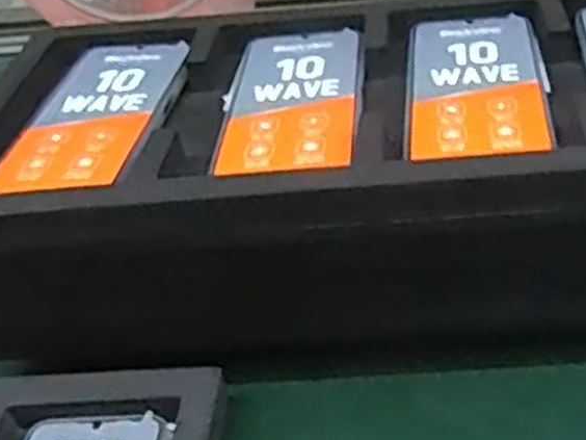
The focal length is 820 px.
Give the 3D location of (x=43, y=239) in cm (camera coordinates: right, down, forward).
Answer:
(-12.9, 1.0, 44.9)

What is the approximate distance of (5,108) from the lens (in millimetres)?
527

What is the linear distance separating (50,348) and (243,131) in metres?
0.182

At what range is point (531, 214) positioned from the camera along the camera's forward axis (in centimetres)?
39.9

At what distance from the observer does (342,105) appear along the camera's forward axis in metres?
0.477

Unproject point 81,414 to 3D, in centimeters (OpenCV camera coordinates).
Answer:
(-11.7, 10.8, 48.5)

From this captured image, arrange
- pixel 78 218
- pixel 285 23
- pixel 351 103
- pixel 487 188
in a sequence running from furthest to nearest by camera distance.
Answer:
pixel 285 23
pixel 351 103
pixel 78 218
pixel 487 188

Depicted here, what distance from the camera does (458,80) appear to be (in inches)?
18.80

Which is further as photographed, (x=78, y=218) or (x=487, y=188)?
(x=78, y=218)

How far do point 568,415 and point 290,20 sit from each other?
0.313 m

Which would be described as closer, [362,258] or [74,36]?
[362,258]

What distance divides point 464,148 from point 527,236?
56mm

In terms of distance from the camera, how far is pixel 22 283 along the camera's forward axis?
1.579 feet

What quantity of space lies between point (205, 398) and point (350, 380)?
0.088 meters

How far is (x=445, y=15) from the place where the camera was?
0.547m

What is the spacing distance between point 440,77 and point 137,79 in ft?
0.645

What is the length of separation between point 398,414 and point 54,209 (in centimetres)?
21.8

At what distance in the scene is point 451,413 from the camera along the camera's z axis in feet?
1.528

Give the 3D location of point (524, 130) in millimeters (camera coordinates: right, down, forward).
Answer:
(123, -47, 425)

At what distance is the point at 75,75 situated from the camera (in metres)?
0.555

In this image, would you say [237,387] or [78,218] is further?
[237,387]

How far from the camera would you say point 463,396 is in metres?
0.472

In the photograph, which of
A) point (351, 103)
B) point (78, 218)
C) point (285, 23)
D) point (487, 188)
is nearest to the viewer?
point (487, 188)
